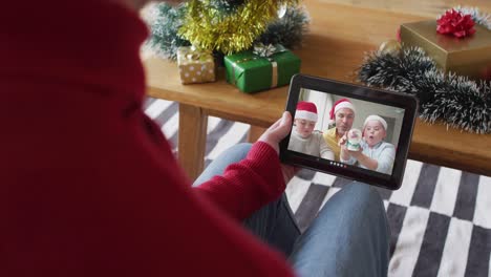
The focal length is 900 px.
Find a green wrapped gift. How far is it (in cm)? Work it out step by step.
Position in the image: (261, 67)
Edges: (226, 72), (300, 61)
Span in pixels = √((300 − 226)² + (72 − 61)²) = 75 px
Actual span ≈ 16.8 cm
Distance = focal length × actual span ÷ span in pixels = 900 × 16.8 ÷ 75 = 201.6 cm
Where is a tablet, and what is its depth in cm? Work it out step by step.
Position in the image: (349, 130)
Edges: (286, 109), (408, 147)
Span in pixels = √((408 − 286)² + (147 − 109)²) = 128 px
Actual span ≈ 25.7 cm
Distance = focal length × actual span ÷ span in pixels = 900 × 25.7 ÷ 128 = 180.7 cm
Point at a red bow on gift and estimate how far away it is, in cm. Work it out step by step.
Position in the image: (455, 24)
Edges: (436, 21), (473, 26)
Span in pixels = √((473 − 436)² + (26 − 21)²) = 37 px
Actual span ≈ 8.3 cm
Distance = focal length × actual span ÷ span in pixels = 900 × 8.3 ÷ 37 = 201.9 cm
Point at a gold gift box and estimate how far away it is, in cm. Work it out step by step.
Position in the image: (195, 65)
Edges: (177, 51), (214, 81)
Span in pixels = √((214 − 177)² + (81 − 51)²) = 48 px
Actual span ≈ 10.5 cm
Distance = focal length × actual span ÷ span in pixels = 900 × 10.5 ÷ 48 = 196.9 cm
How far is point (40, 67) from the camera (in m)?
1.099
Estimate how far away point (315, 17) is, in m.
2.343
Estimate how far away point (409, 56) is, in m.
1.976
